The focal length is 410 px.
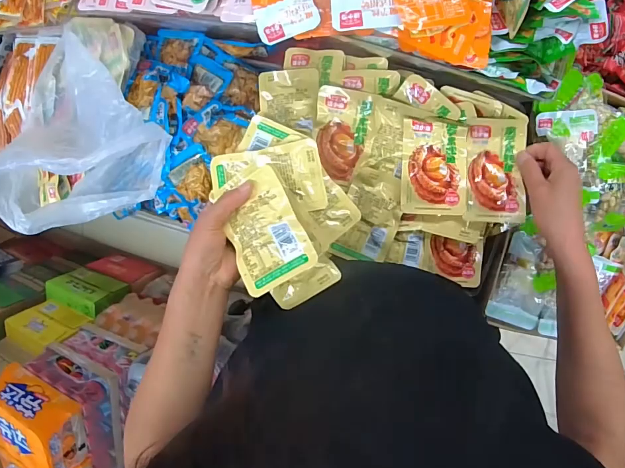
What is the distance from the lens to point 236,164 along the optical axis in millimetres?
414

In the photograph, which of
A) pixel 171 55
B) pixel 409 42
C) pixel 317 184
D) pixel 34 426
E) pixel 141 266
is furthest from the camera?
pixel 141 266

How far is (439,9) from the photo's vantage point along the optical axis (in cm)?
32.2

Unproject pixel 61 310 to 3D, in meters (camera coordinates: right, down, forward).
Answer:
(-0.803, 0.238, 1.096)

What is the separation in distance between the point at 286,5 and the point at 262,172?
0.566 ft

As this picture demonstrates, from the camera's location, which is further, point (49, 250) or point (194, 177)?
point (49, 250)

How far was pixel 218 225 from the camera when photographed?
39.6 cm

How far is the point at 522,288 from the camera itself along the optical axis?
0.475m

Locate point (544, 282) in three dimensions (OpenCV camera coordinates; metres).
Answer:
(0.297, 0.063, 0.461)

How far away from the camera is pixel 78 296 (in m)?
1.141

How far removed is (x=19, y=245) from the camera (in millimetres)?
1407

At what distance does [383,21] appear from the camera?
33.9 centimetres

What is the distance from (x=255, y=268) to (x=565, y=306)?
1.007ft

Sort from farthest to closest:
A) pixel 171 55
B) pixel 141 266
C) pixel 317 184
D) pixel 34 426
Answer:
pixel 141 266, pixel 34 426, pixel 171 55, pixel 317 184

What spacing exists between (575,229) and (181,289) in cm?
39.0

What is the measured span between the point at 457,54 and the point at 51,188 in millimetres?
556

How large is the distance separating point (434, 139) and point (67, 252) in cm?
182.5

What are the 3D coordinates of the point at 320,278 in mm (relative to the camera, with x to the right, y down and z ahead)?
(8, 44, 406)

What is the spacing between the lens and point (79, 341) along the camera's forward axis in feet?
3.152

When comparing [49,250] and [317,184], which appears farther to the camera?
[49,250]

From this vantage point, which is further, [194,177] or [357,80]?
[194,177]

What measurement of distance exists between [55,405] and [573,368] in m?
0.936

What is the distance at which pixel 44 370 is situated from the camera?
79.3cm
